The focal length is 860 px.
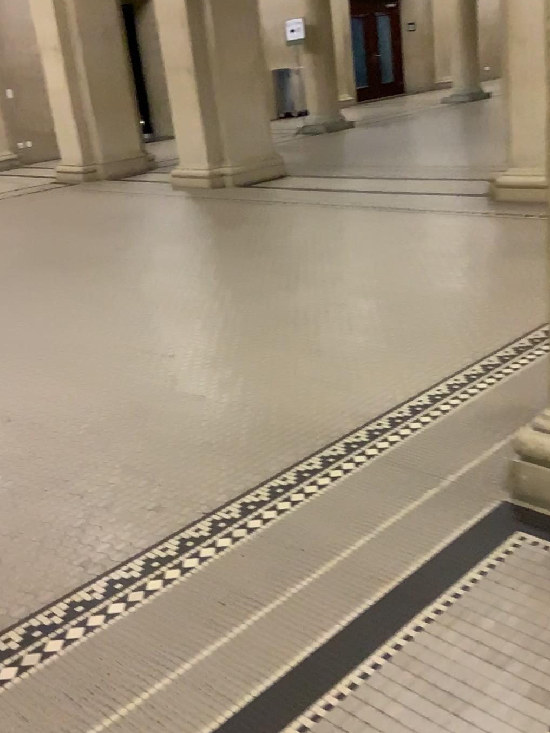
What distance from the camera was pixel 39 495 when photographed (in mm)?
2979

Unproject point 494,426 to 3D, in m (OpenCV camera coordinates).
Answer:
(0.79, 0.22, 3.08)

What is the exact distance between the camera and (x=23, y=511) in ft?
9.45

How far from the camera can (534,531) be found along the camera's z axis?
241 centimetres

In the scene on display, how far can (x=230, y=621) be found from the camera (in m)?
2.19

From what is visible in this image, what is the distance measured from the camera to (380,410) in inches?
130

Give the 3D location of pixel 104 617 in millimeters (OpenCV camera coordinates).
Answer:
(-443, 652, 2278)

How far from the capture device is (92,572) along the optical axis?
2.48 m

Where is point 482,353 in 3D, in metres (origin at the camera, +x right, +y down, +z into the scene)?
(0.91, -0.06, 3.73)

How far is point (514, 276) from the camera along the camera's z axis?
4.72m

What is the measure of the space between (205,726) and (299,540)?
0.74 metres

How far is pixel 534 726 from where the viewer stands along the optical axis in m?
1.74

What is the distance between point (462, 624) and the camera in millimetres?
2076

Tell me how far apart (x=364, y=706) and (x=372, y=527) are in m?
0.72

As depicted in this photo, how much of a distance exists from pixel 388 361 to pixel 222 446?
968 millimetres

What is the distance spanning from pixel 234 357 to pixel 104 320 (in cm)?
112
